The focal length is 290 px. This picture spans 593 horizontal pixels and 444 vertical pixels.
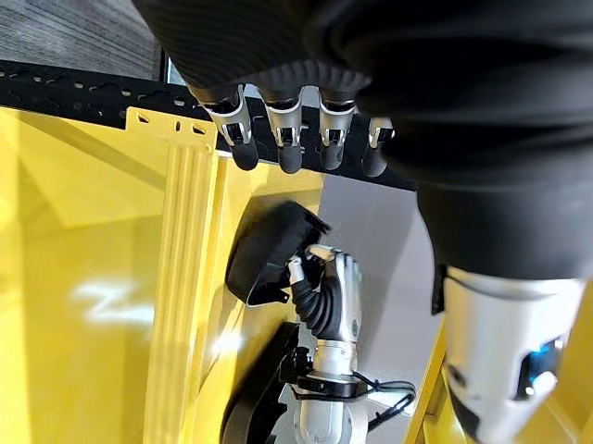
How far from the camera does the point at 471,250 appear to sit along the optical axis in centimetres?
6.3

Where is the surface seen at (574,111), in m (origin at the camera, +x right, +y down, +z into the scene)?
(0.042, -0.020, 0.045)

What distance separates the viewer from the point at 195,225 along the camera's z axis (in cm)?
23.8

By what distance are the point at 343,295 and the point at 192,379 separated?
6.91 inches

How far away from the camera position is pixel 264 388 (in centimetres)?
44.9

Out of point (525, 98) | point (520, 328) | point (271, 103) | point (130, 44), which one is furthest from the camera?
point (130, 44)

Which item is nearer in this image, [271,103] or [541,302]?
[541,302]

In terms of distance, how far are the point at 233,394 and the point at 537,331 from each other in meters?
0.43

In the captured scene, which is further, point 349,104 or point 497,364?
point 349,104

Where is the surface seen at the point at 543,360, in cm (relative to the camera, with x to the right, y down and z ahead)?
(5.5, 2.8, 6.7)

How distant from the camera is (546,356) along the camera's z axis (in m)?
0.07

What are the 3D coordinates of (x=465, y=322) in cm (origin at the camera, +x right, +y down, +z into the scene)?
(4.0, 2.0, 7.2)

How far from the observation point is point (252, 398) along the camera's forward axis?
431 millimetres

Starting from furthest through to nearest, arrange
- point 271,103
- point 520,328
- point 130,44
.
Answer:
point 130,44
point 271,103
point 520,328

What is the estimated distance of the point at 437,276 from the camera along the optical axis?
0.07 meters

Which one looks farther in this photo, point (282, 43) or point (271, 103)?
point (271, 103)

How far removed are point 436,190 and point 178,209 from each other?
22.0cm

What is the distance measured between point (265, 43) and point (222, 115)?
67mm

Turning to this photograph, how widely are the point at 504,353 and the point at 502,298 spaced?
0.052ft

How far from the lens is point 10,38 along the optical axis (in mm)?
696

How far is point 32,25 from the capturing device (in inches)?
28.51

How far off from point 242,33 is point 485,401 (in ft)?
0.36

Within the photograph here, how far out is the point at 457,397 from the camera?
0.275 feet
